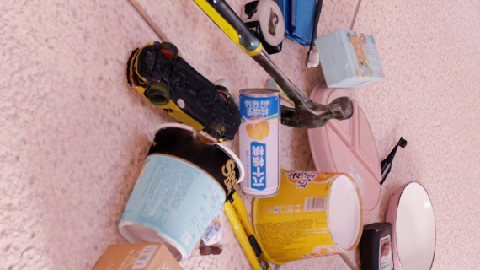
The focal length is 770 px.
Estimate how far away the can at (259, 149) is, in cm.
99.0
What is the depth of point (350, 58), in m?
1.18
